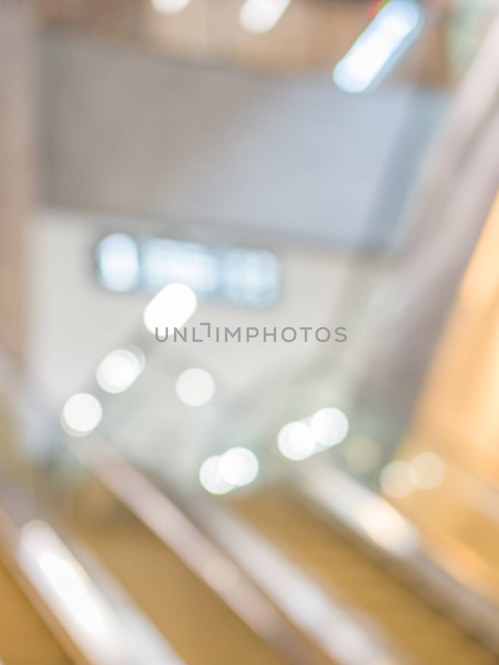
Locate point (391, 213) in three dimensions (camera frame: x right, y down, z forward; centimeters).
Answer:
(146, -122, 756)

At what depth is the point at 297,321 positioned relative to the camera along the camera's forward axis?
845 centimetres

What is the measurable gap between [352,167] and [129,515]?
520 cm

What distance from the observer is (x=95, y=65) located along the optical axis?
6930 millimetres

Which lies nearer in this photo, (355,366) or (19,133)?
(355,366)

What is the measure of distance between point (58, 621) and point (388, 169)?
20.0 ft

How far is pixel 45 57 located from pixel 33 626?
232 inches

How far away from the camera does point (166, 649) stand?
214cm

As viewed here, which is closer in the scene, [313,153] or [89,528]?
[89,528]

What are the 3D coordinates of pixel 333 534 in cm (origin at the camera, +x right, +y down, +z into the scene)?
(37, 89, 324)

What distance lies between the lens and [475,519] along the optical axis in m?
2.69

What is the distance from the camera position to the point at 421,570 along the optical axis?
2682 mm

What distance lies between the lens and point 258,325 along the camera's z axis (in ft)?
27.8

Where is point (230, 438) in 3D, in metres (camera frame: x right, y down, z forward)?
(-0.10, 0.54, 3.79)

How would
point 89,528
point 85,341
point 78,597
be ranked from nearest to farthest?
point 78,597 < point 89,528 < point 85,341

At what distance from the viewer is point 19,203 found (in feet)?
22.6

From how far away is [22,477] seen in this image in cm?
327

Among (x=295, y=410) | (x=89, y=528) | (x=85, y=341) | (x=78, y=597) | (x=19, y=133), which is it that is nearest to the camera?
(x=78, y=597)

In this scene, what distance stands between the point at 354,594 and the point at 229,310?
5.70 metres

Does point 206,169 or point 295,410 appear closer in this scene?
point 295,410

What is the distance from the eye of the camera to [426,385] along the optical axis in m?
4.14

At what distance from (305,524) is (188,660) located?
4.09 feet

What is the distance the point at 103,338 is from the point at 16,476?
4941mm
